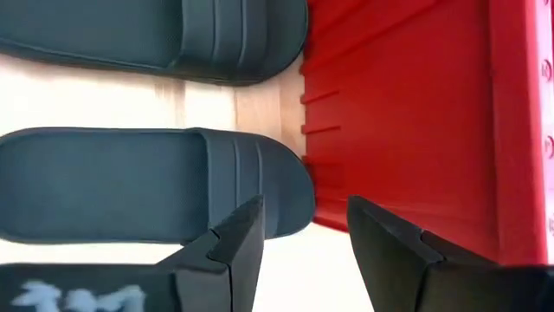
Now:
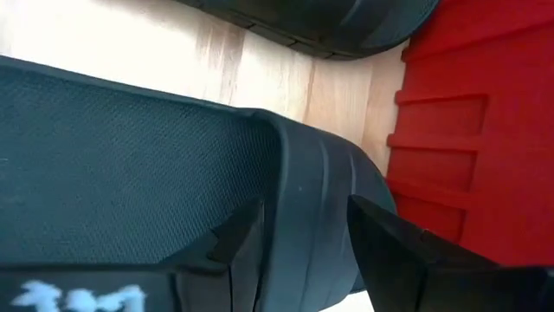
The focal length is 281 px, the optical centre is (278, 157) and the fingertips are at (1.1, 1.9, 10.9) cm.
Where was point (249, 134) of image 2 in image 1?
[193, 144]
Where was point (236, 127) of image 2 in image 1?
[186, 141]
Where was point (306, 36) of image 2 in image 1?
[220, 78]
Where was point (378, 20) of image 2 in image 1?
[262, 59]
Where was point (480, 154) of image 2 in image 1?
[343, 127]
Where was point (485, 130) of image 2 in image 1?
[343, 111]
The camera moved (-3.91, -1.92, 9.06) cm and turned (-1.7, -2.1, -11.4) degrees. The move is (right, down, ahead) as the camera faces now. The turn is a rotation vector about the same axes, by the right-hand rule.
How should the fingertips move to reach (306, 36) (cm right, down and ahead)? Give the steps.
Same point in image 1: (220, 78)
Lens distortion: small
With the camera's turn undone = (220, 78) rotated by (1.7, 2.1, 11.4) degrees = (248, 61)
Disparity in x = 248 - 306 = -58 px
Pixels from centre = 248 - 278 = -30 px
Depth = (focal length × move right - pixels from centre × move ahead) / disparity = (281 × (-3.91) - (-30) × 9.06) / (-58) = (-1098.71 - (-271.8)) / (-58) = -826.91 / (-58) = 14.3 cm
Right of the camera = (x - centre x) × depth / focal length = (306 - 278) × 14.3 / 281 = 1.4 cm
Down from the camera = (y - centre y) × depth / focal length = (36 - 157) × 14.3 / 281 = -6.2 cm
From the fingertips = (right, down, depth) - fingertips = (1.4, -6.2, 14.3) - (1.1, 1.9, 10.9) = (0.3, -8.1, 3.4) cm
Would closing now pinch that exact spot? no
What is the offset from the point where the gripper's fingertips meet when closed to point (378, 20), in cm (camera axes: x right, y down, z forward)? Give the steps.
Same point in image 1: (262, 59)
Lens distortion: small
With the camera's turn undone = (262, 59) rotated by (1.7, 2.1, 11.4) degrees = (293, 49)
Disparity in x = 293 - 378 = -85 px
Pixels from centre = 293 - 278 = 15 px
Depth = (focal length × move right - pixels from centre × move ahead) / disparity = (281 × (-3.91) - 15 × 9.06) / (-85) = (-1098.71 - 135.9) / (-85) = -1234.61 / (-85) = 14.5 cm
Right of the camera = (x - centre x) × depth / focal length = (378 - 278) × 14.5 / 281 = 5.2 cm
Down from the camera = (y - centre y) × depth / focal length = (20 - 157) × 14.5 / 281 = -7.1 cm
From the fingertips = (right, down, depth) - fingertips = (5.2, -7.1, 14.5) - (1.1, 1.9, 10.9) = (4.1, -9.0, 3.6) cm
Would closing now pinch that exact spot? no
